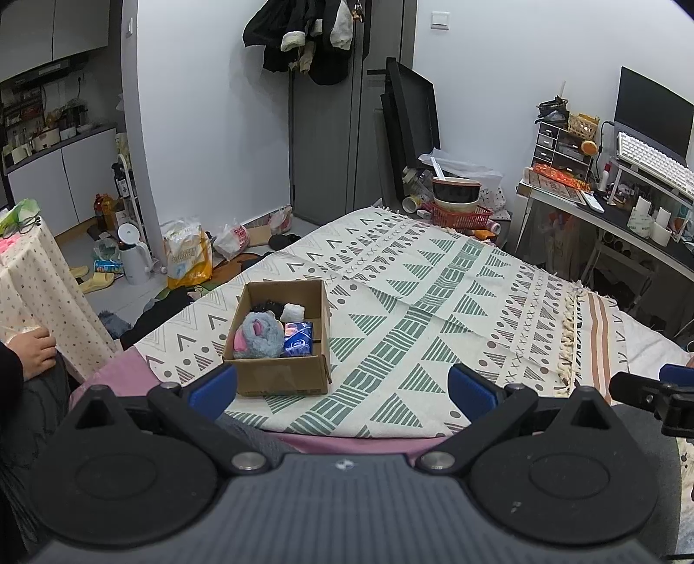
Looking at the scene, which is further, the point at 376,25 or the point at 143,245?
the point at 143,245

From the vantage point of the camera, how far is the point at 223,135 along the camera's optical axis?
4.710 ft

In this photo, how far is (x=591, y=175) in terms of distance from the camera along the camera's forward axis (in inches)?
33.08

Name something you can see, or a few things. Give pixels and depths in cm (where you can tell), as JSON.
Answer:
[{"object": "grey plush toy", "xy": [260, 336], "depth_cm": 49.4}, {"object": "cardboard box", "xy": [282, 347]}, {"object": "blanket", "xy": [434, 313], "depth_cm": 65.2}]

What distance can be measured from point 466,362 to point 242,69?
1.641 m

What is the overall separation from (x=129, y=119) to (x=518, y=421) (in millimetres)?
1691

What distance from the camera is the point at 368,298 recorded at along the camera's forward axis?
2.301ft

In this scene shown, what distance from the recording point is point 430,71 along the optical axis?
1132mm

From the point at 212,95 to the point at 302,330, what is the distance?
1348mm

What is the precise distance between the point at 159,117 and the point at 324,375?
135.0 centimetres

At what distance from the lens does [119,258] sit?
139.9cm

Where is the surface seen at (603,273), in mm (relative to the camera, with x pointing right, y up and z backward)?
(1109, 66, -1047)

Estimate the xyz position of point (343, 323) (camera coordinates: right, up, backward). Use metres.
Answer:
(0.001, -0.069, -0.651)

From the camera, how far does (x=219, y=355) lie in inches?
22.67

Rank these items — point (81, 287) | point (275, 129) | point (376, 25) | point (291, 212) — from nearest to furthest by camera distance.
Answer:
point (376, 25) → point (81, 287) → point (275, 129) → point (291, 212)

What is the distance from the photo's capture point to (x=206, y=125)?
1.329m

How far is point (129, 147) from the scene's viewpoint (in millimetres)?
1220

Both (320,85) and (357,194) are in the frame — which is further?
(357,194)
